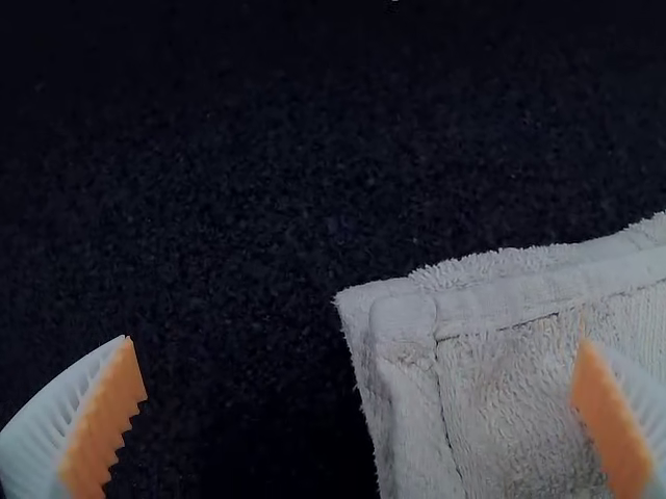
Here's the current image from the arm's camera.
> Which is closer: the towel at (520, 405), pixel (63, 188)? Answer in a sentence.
From the camera's viewpoint, the closer of the towel at (520, 405) and pixel (63, 188) is the towel at (520, 405).
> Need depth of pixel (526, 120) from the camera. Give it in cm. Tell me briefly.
Along the camera's viewing axis, pixel (526, 120) is 18.3 cm out.
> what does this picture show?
a pale terry towel with hemmed edges lies on a dark, speckled surface, with two orange-and-white gripper fingers at the bottom corners.
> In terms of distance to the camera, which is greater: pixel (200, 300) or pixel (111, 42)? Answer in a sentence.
As for pixel (200, 300) and pixel (111, 42), the farther away is pixel (111, 42).
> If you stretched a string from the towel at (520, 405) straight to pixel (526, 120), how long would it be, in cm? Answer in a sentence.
The straight-line distance between the towel at (520, 405) and pixel (526, 120) is 9.8 cm.
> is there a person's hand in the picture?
no, there's no hand in view.
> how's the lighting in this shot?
pretty dim and dark
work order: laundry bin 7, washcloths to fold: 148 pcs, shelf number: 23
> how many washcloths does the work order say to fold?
it says to fold 148 pcs.
